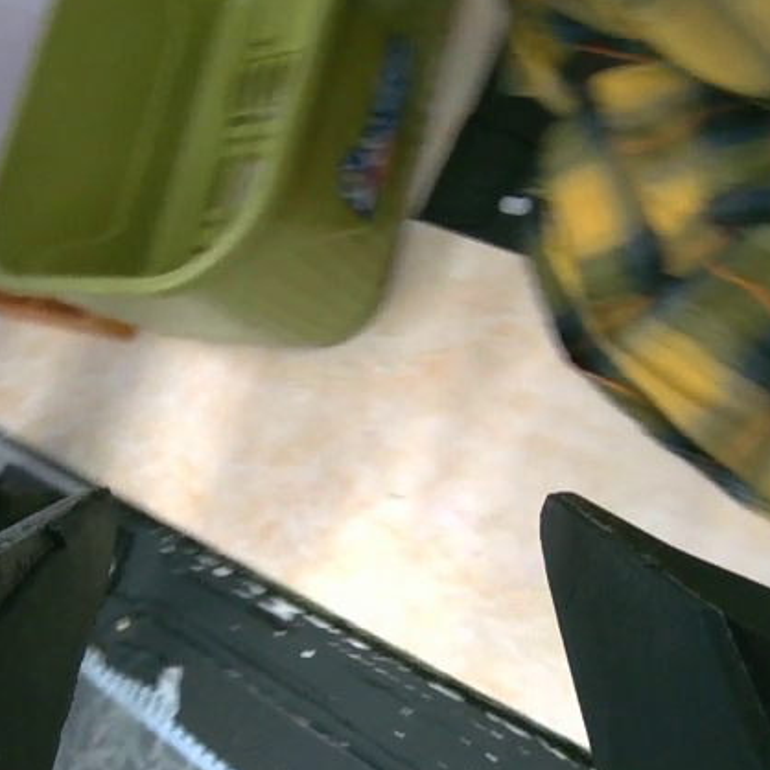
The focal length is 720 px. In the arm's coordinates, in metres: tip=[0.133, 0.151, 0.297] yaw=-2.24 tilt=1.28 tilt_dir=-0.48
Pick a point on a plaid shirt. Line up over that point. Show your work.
Plaid shirt: at (737, 181)
Going straight down, the gripper lands at: (621, 614)
Error right in the picture: about 0.093 m
Error up in the picture: about 0.191 m
Picture right, in the arm's axes = (cos(yaw), sin(yaw)) = (cos(-2.24), sin(-2.24)) = (-0.620, -0.784)
Picture up, in the arm's axes = (-sin(yaw), cos(yaw)) = (0.784, -0.620)
Move = error right * picture right + error up * picture up = 0.093 * (-0.620, -0.784) + 0.191 * (0.784, -0.620) = (0.092, -0.191) m
Target = tip + move = (0.133, 0.151) + (0.092, -0.191) = (0.225, -0.040) m
Length of the move = sqrt(0.092^2 + (-0.191)^2) = 0.212 m
Lined up to begin with (within 0.02 m)? 0.212 >= 0.02, so no
